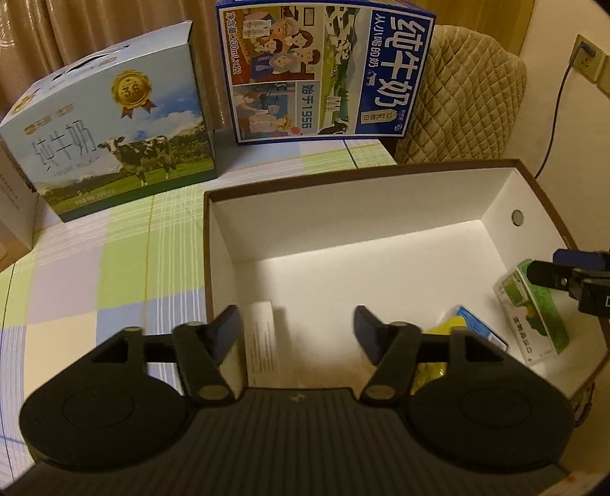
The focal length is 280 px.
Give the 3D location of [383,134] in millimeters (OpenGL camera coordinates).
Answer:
(137, 178, -426)

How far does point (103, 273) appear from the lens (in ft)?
0.97

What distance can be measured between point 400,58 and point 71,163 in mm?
459

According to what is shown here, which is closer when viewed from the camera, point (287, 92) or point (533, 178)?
point (533, 178)

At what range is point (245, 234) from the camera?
265 mm

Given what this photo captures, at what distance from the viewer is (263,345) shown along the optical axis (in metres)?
0.22

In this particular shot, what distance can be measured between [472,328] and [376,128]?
0.33m

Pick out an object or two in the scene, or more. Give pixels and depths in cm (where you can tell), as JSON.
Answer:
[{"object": "white box", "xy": [381, 214], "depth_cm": 28.1}, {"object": "blue-and-yellow packet", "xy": [477, 328]}]

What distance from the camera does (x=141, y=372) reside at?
0.06 metres

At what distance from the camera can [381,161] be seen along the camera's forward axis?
0.41 m

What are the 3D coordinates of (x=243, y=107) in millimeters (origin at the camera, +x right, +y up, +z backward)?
(-79, 191, -360)

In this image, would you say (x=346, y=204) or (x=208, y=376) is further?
(x=346, y=204)

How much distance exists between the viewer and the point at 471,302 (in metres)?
0.28

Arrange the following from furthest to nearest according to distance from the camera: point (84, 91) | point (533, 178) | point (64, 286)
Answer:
point (64, 286) → point (533, 178) → point (84, 91)

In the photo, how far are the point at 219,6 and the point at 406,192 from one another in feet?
0.98

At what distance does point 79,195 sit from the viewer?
311 mm

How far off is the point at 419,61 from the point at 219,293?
386 millimetres

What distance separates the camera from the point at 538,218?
23.6 cm
